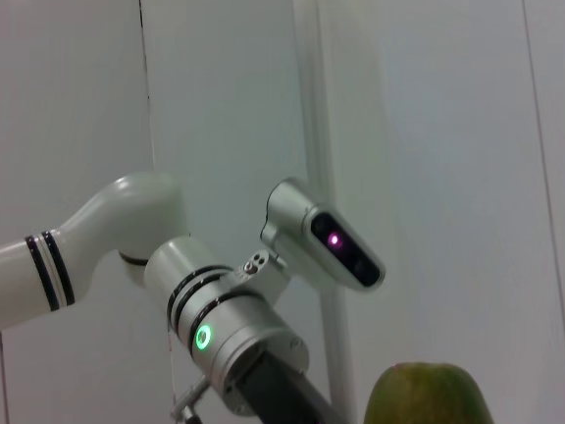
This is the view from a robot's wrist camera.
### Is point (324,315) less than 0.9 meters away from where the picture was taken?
no

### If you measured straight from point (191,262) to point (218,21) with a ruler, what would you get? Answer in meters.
1.15 meters

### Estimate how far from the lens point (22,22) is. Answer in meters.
1.47 meters

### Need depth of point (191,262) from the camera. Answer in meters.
0.43 meters

